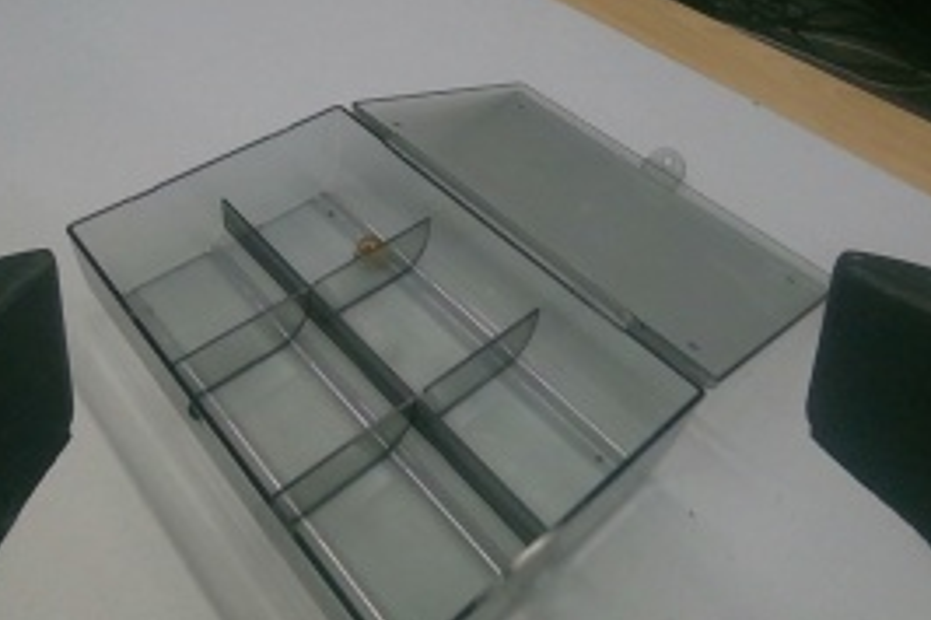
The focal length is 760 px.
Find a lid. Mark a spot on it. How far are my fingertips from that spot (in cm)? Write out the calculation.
Where the fingertips would meet: pixel (416, 268), depth ≈ 11.2 cm
Lid: pixel (705, 288), depth ≈ 31.7 cm
Forward = object depth − fingertip depth = 31.7 − 11.2 = 20.5 cm
Right of the fingertips ≈ 13.7 cm
Down from the fingertips ≈ 2.1 cm
Distance = √(forward² + right² + down²) = √(20.5² + 13.7² + 2.1²) = 24.7 cm
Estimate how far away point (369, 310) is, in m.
0.300
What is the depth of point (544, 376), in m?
0.278
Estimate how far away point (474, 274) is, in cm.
29.6
